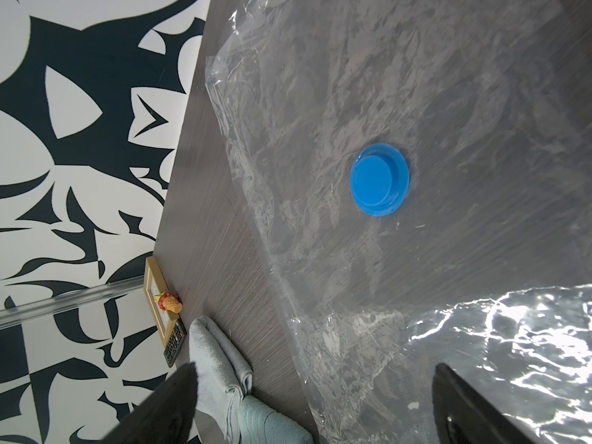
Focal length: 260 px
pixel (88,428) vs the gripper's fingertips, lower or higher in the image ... lower
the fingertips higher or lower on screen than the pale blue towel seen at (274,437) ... higher
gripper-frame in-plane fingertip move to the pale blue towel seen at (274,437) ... 6.1 cm to the left, 30.5 cm down
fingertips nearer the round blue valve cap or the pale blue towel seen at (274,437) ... the round blue valve cap
